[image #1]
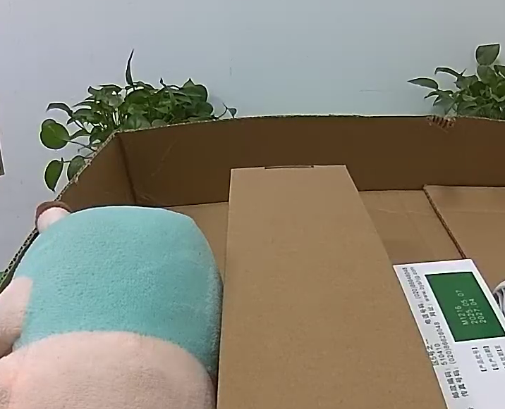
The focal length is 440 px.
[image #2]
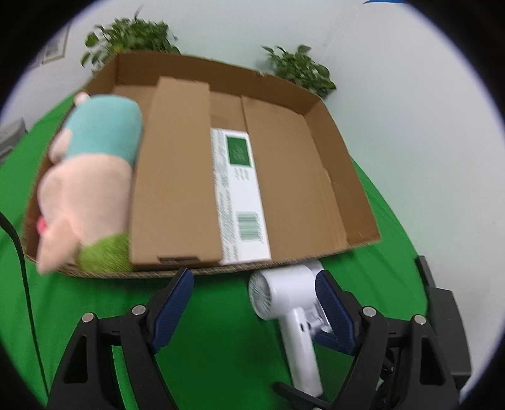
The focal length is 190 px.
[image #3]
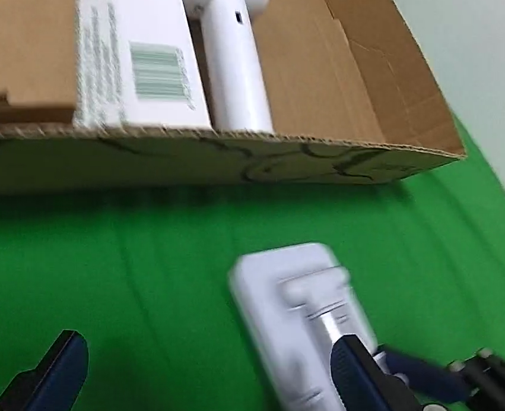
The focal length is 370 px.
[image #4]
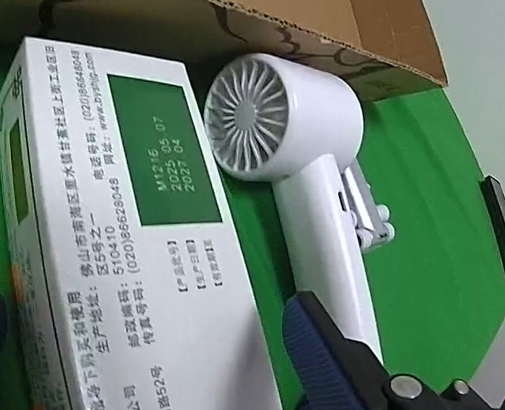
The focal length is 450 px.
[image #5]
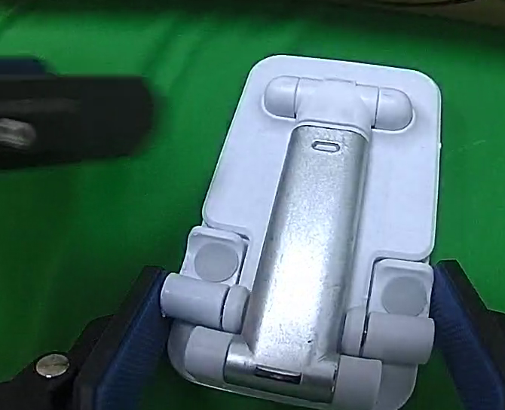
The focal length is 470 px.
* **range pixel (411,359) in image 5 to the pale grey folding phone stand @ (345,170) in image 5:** 5.6 centimetres
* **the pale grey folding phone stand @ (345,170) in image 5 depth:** 12.6 centimetres
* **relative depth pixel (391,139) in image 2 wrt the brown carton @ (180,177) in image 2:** 40.9 centimetres
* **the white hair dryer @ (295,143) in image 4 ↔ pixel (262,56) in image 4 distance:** 3.8 centimetres
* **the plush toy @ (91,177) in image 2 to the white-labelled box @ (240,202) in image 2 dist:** 15.4 centimetres
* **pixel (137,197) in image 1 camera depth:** 39.0 centimetres
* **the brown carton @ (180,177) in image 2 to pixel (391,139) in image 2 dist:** 78.1 centimetres
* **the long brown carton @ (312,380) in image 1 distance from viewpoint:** 13.0 centimetres
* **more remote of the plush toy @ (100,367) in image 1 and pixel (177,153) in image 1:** pixel (177,153) in image 1
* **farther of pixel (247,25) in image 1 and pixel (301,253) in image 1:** pixel (247,25) in image 1
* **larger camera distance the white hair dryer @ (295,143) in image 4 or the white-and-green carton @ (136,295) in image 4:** the white hair dryer
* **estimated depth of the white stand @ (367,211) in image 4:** 23.5 centimetres
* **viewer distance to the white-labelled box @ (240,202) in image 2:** 21.5 centimetres
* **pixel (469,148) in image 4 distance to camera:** 64.8 centimetres
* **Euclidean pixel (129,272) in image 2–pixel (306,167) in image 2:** 32.6 centimetres
